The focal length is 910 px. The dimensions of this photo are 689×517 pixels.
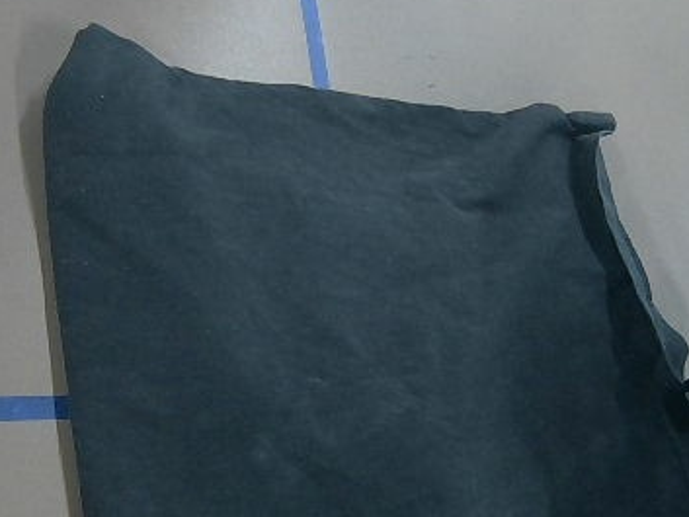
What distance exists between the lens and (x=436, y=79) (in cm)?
54.8

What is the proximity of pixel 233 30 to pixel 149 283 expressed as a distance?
165 millimetres

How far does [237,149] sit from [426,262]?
0.11 metres

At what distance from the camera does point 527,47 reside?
599mm

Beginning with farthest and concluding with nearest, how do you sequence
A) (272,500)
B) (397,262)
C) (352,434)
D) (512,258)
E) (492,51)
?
1. (492,51)
2. (512,258)
3. (397,262)
4. (352,434)
5. (272,500)

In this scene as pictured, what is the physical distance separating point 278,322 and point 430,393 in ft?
0.28

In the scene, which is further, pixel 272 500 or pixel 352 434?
pixel 352 434

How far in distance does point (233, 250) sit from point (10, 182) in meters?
0.10

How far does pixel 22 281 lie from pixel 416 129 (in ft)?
0.79

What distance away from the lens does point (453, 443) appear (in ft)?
1.41

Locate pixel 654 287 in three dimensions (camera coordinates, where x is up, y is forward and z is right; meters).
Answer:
(-0.019, 0.572, 0.195)

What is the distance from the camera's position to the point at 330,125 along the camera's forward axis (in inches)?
19.29

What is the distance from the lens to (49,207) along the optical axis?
1.284 feet

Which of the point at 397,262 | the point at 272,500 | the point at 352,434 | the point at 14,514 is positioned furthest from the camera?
the point at 397,262

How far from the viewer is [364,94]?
516mm

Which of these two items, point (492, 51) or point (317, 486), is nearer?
point (317, 486)

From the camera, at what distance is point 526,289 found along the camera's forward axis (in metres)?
0.50

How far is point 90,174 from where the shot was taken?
398 mm

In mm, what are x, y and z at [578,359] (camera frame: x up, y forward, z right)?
(-56, 501, 130)

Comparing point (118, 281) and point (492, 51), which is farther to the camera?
point (492, 51)

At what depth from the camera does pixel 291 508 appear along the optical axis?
384 millimetres

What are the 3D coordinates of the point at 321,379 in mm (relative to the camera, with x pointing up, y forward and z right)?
(-55, 410, -11)

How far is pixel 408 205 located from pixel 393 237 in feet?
0.09
